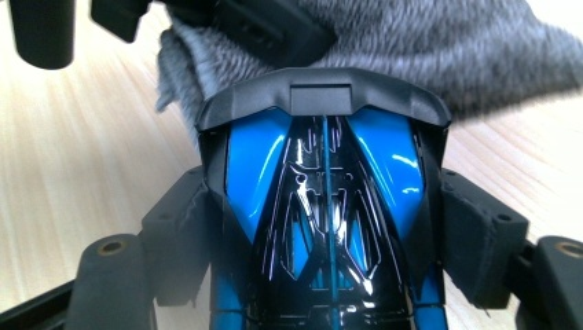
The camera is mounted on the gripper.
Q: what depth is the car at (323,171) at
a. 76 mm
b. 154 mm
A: a. 76 mm
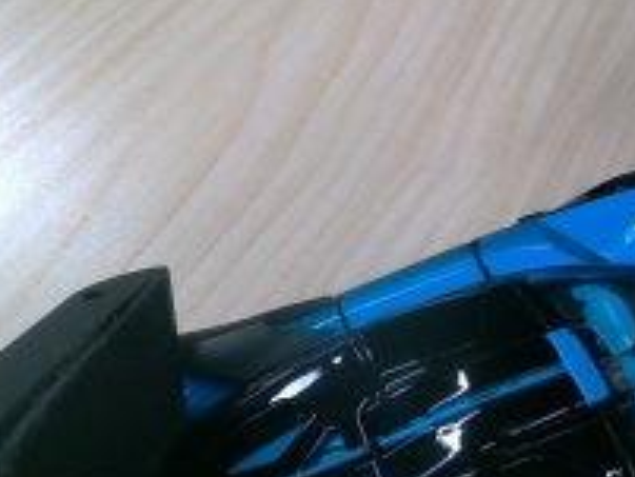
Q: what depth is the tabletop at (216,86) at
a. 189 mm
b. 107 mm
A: a. 189 mm
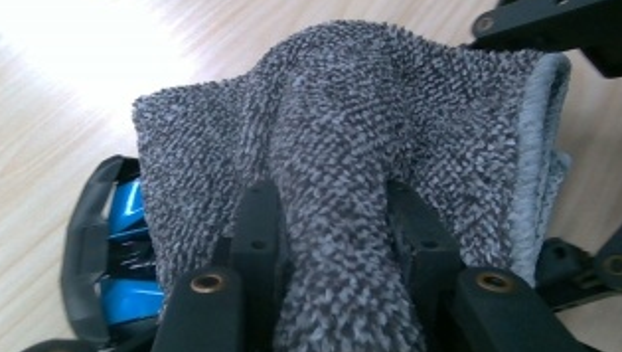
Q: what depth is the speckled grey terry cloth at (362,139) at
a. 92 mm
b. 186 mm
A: a. 92 mm
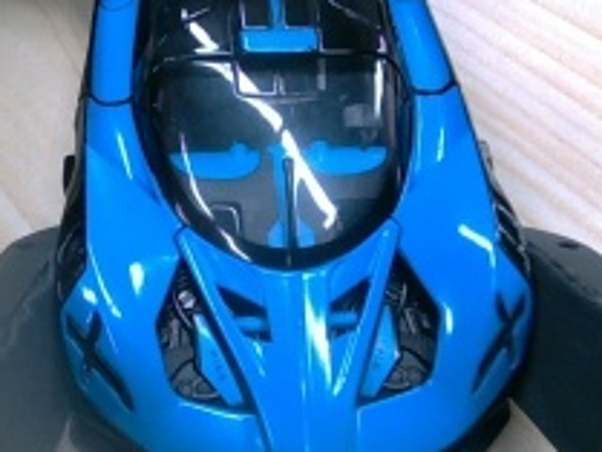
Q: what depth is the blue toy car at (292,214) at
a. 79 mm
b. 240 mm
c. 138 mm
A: a. 79 mm
